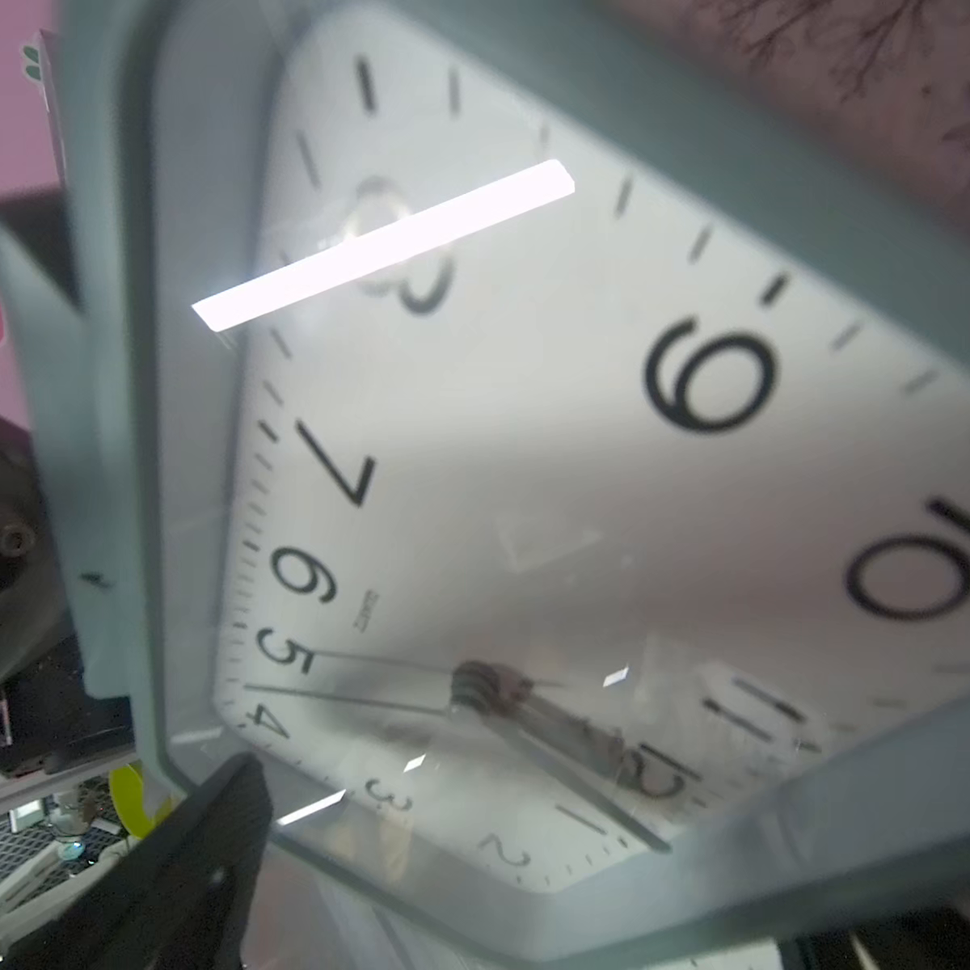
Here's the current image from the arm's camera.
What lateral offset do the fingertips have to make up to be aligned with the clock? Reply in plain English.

The arm's lateral step to align the jaws with the clock is 13 millimeters left.

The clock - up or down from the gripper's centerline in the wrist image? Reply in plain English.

In the camera picture, the jaws need to travel toward the clock by going up.

